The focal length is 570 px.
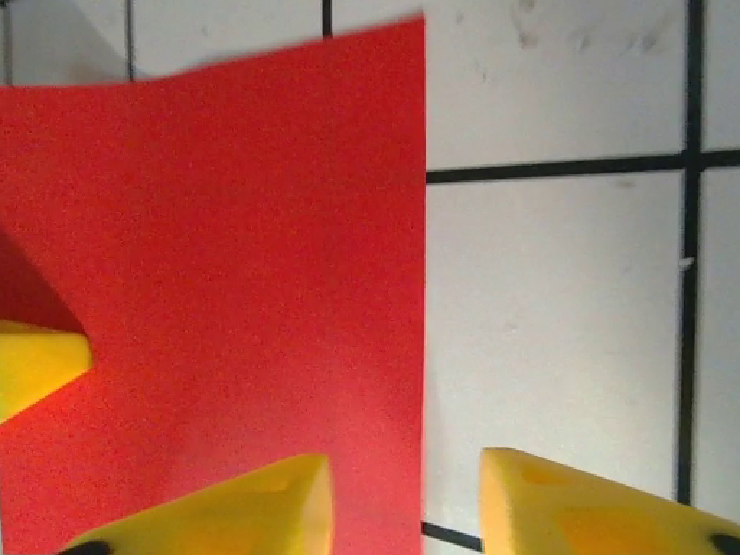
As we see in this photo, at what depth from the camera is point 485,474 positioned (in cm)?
8.5

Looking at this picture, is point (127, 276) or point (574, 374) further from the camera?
point (127, 276)

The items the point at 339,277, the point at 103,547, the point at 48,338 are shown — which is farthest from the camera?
the point at 48,338

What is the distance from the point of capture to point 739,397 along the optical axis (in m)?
0.117

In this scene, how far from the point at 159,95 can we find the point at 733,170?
0.632ft

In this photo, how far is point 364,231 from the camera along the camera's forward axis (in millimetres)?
169

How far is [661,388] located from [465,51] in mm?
96

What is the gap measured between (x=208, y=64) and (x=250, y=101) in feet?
0.084

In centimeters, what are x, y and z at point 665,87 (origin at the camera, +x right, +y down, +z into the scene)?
(6.5, -4.2, 12.1)

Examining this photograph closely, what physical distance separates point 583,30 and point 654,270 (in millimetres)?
58

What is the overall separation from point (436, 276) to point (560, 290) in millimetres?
34

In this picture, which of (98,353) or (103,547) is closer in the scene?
(103,547)

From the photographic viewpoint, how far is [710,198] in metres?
0.118

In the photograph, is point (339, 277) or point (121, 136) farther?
point (121, 136)

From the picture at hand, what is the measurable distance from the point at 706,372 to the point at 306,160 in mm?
124

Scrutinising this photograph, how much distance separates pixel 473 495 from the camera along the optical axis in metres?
0.155

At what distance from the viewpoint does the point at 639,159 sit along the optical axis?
0.125 meters

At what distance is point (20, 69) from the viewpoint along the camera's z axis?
0.907 ft

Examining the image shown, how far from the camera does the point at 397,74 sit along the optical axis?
15.9cm

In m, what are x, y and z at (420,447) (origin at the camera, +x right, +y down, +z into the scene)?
(0.015, 0.049, 0.163)

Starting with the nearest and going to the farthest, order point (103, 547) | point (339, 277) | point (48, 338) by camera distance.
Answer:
point (103, 547), point (339, 277), point (48, 338)

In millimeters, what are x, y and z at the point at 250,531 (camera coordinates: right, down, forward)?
(-14, 31, 69)

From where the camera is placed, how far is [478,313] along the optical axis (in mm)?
150
